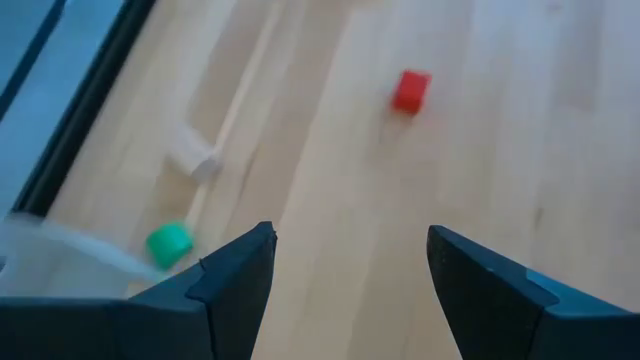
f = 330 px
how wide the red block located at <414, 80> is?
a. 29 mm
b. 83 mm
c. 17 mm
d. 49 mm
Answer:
a
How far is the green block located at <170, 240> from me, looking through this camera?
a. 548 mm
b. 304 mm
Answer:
b
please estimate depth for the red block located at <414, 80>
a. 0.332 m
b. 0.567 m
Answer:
a
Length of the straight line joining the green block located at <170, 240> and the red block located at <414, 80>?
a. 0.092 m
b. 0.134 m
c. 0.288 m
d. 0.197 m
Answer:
c
